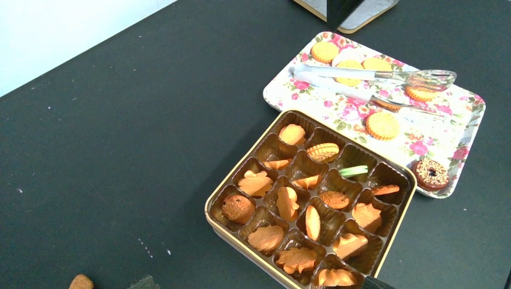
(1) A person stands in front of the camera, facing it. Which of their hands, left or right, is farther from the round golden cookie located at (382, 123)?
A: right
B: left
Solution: A
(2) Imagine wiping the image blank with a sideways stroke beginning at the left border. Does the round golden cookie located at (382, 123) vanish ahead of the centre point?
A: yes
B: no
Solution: B
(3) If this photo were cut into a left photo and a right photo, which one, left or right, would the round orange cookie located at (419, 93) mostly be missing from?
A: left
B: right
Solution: A
